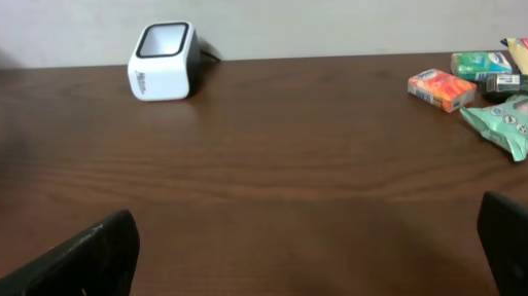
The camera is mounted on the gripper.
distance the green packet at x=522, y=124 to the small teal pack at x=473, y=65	5.9 inches
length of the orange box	3.2 inches
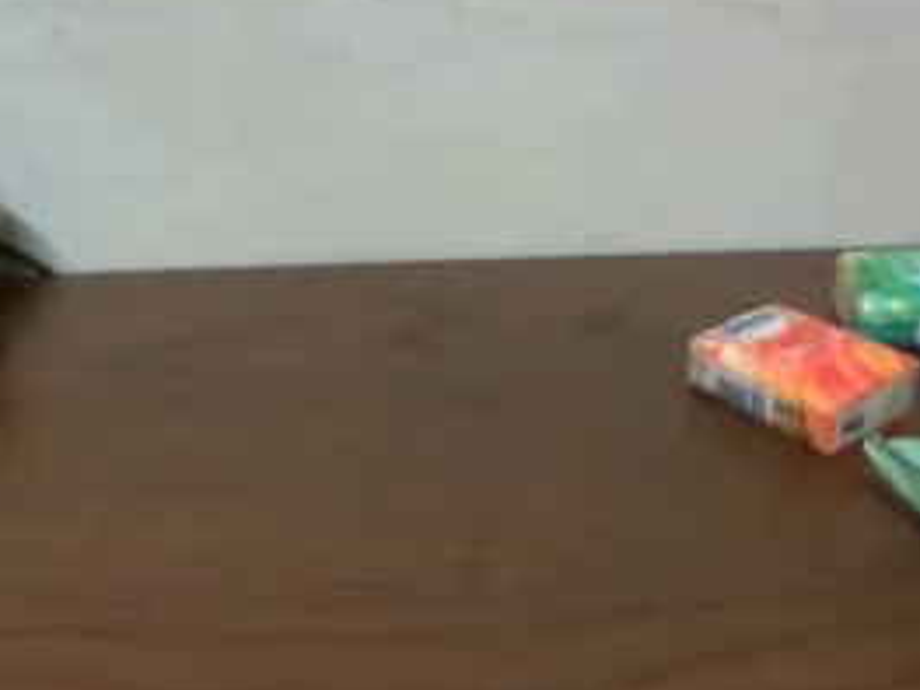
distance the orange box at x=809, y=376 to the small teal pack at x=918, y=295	3.5 inches
